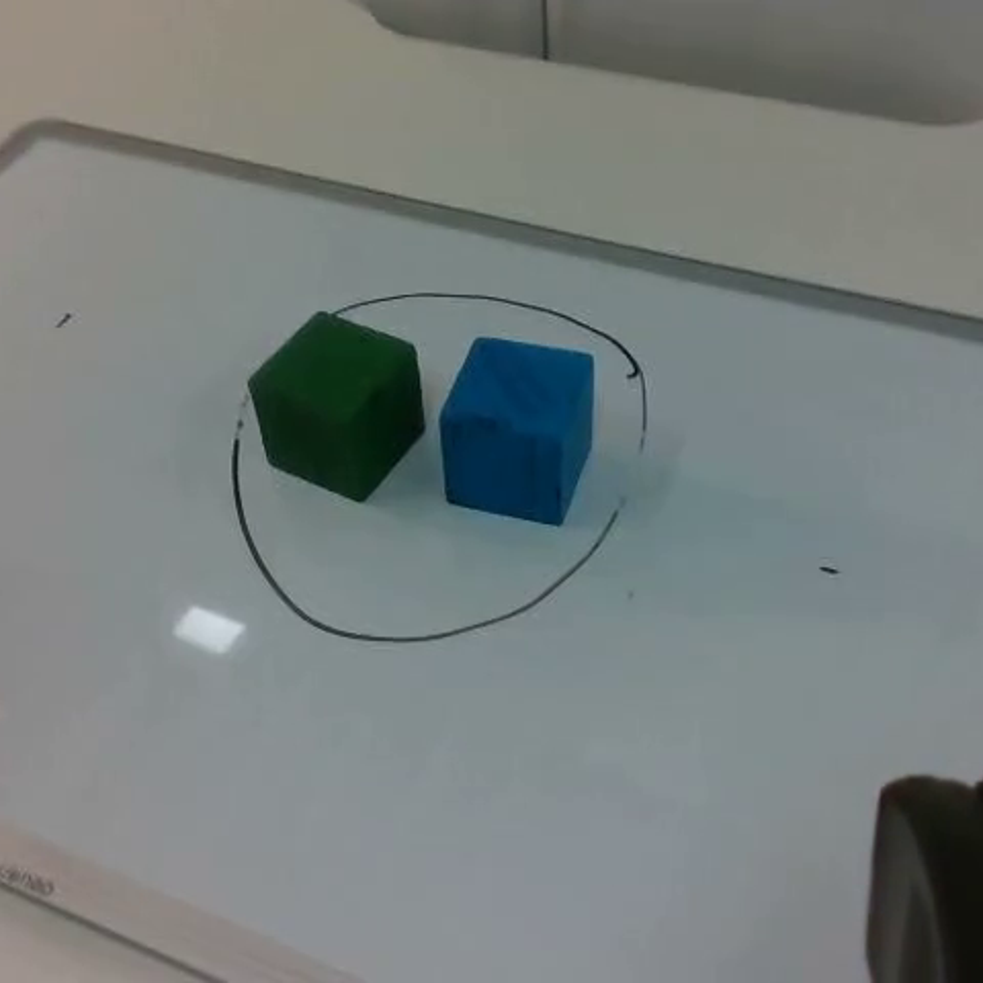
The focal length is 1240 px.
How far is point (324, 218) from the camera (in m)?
0.654
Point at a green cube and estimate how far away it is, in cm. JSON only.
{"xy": [338, 402], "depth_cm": 48.4}
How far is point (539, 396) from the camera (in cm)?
47.8
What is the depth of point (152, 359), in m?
0.586
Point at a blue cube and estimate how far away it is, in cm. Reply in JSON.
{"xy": [517, 429], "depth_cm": 46.8}
